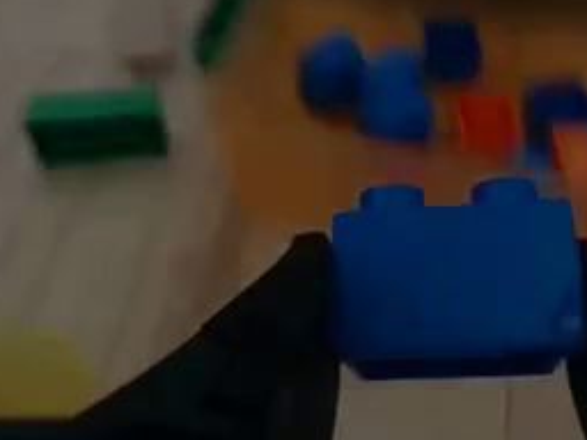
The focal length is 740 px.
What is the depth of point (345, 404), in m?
0.291
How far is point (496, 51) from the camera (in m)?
0.445
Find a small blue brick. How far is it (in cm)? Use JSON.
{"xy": [457, 305], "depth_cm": 9.2}
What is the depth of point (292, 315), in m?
0.078
